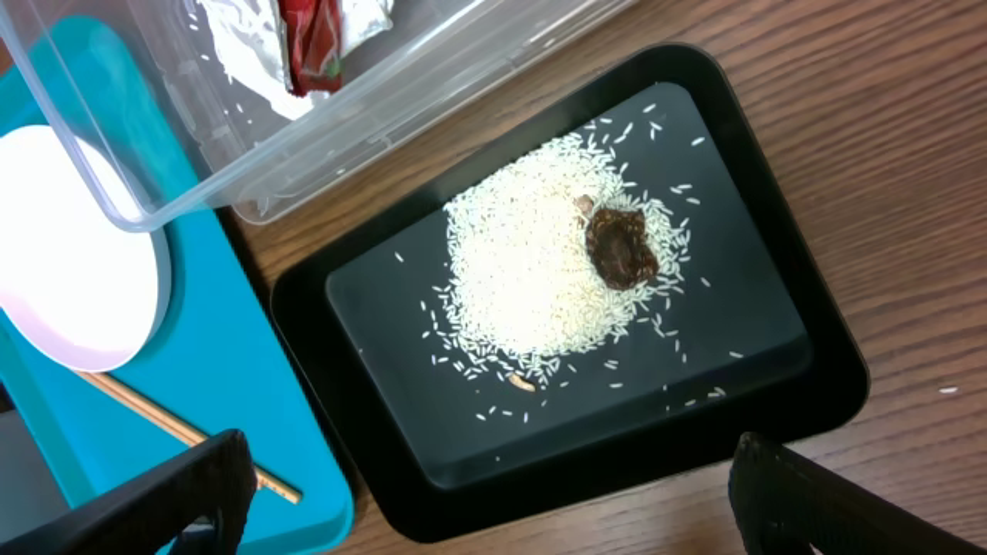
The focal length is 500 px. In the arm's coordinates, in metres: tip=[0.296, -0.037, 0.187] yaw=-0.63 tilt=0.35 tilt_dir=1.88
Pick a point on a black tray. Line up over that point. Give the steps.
Black tray: pixel (464, 472)
Where the gripper would land: (589, 264)
Gap right in the image ≈ -0.075 m
Gap up in the image ≈ -0.146 m
Image right, in the arm's axes = (cos(yaw), sin(yaw)) = (cos(-0.63), sin(-0.63)) = (0.808, -0.589)
Image up, in the arm's axes = (-sin(yaw), cos(yaw)) = (0.589, 0.808)
Move = gap right · image right + gap up · image up = -0.075 · (0.808, -0.589) + (-0.146) · (0.589, 0.808) = (-0.147, -0.074) m
Target = tip + move = (0.296, -0.037) + (-0.147, -0.074) = (0.149, -0.111) m
Distance to move = √((-0.147)² + (-0.074)²) = 0.165 m
Lined up before moving (within 0.02 m)? 0.165 ≥ 0.02, so no
